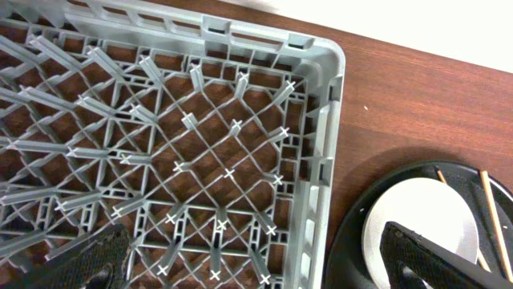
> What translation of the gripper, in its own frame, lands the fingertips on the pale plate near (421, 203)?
0.251 metres right / 0.181 metres down / 0.245 metres forward
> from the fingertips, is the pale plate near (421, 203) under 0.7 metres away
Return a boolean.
true
